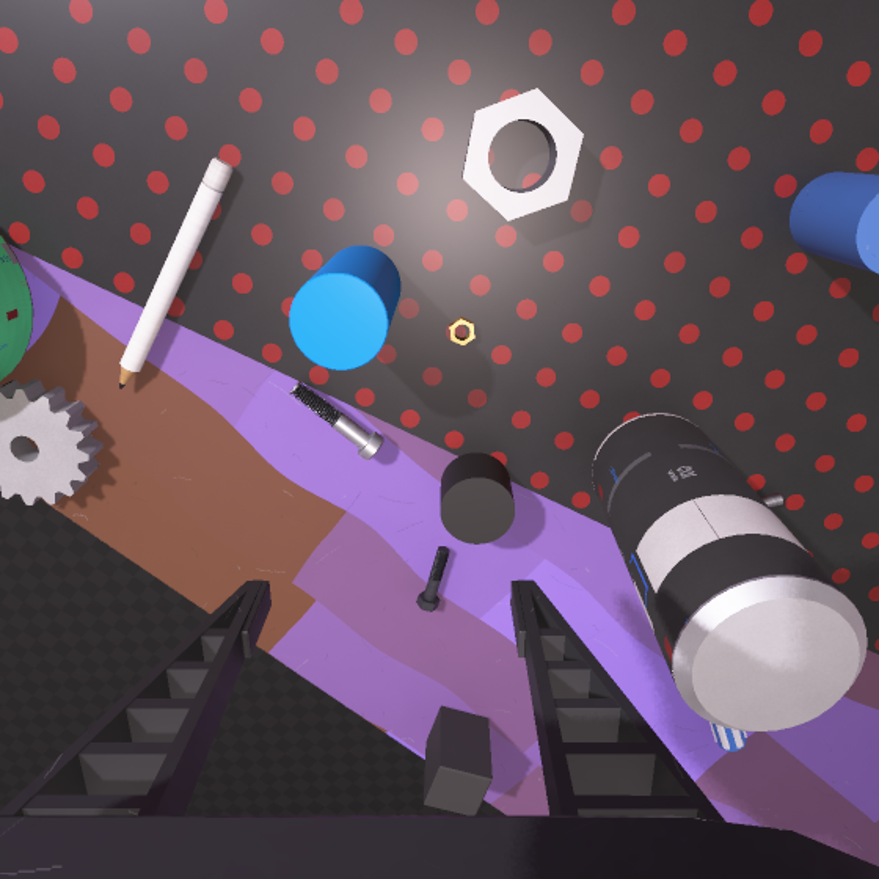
The side of the gripper that the pen is on is the left.
In the end effector frame, the vertical misalignment between the approach axis and the cylinder at <346, 308> is 3 centimetres up.
In the wrist camera image, pointing straight at the nut at <462, 322> requires the gripper to move up.
The left-right offset of the cap with respect to the end effector is 2 centimetres to the right.
In the end effector's frame, the nut at <558, 164>'s up/down displacement from the approach line is 7 centimetres up.
